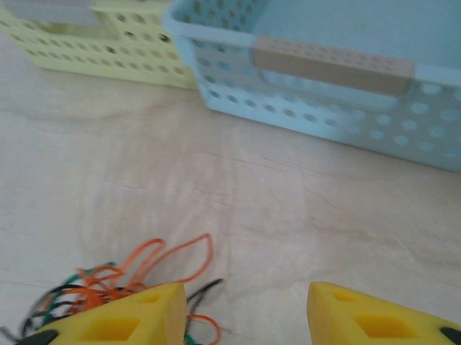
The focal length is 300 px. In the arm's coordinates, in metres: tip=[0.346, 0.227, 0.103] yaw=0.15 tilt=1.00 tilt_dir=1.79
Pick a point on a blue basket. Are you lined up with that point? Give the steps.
Blue basket: at (230, 99)
Spot straight below the gripper: (263, 326)
Offset right in the picture ≈ -0.016 m
Offset up in the picture ≈ 0.150 m
Picture right, in the arm's axes = (cos(yaw), sin(yaw)) = (cos(0.15), sin(0.15)) = (0.989, 0.149)
Picture up, in the arm's axes = (-sin(yaw), cos(yaw)) = (-0.149, 0.989)
Move = offset right × picture right + offset up × picture up = -0.016 × (0.989, 0.149) + 0.150 × (-0.149, 0.989) = (-0.038, 0.146) m
Goal = tip + move = (0.346, 0.227) + (-0.038, 0.146) = (0.308, 0.373) m
Distance to move = √((-0.038)² + 0.146²) = 0.151 m
Lined up (within 0.02 m)? 0.151 ≥ 0.02, so no
